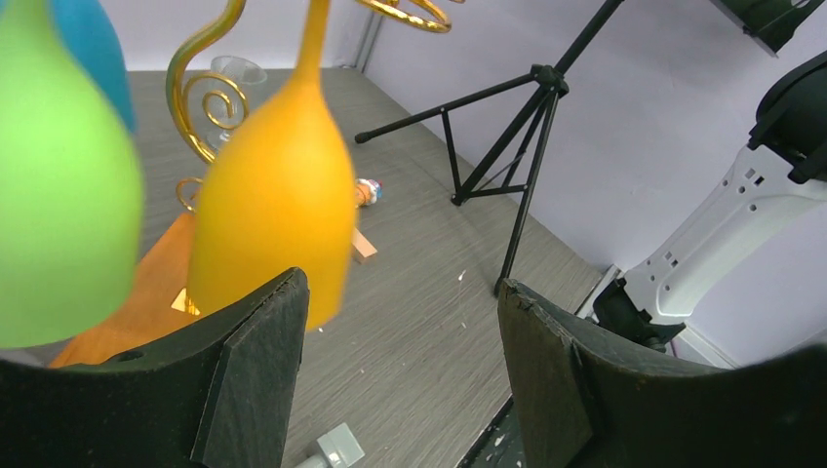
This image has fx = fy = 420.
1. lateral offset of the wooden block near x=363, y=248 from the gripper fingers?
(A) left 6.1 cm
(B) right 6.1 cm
(A)
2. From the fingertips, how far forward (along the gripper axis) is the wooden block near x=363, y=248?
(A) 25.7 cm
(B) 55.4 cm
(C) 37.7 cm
(A)
